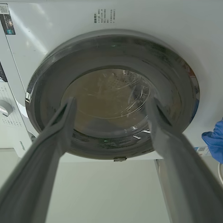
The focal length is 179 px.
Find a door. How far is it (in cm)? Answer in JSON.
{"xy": [113, 94], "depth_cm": 57.4}
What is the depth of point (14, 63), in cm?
45.1
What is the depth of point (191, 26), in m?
0.410
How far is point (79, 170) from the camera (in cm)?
154.4
